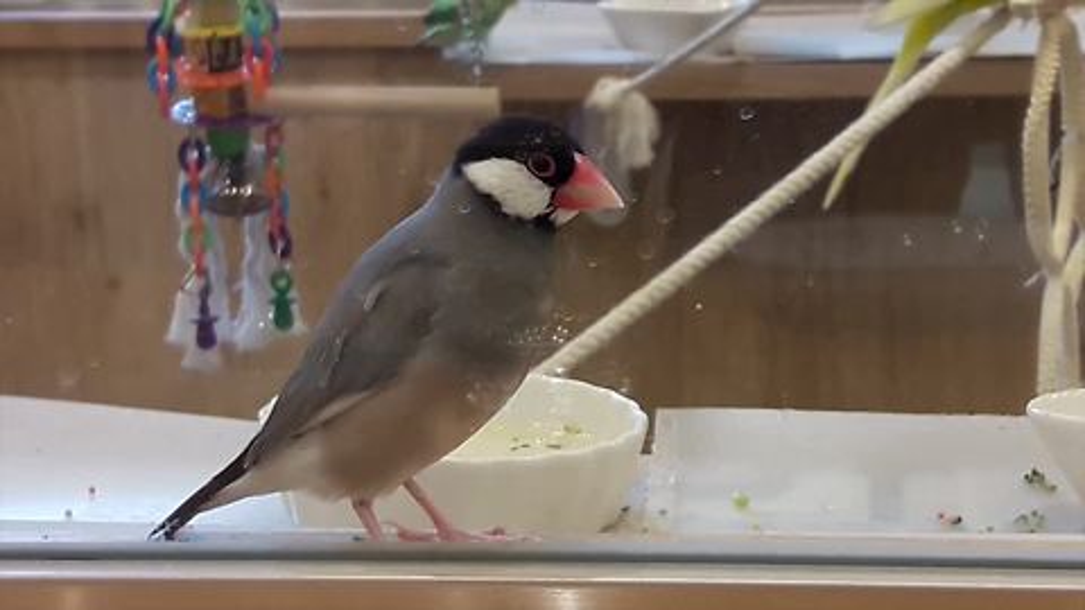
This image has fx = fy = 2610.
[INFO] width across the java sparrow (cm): 5
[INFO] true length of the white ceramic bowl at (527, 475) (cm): 9
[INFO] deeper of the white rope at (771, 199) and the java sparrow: white rope
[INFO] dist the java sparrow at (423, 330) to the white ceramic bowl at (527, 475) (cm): 7
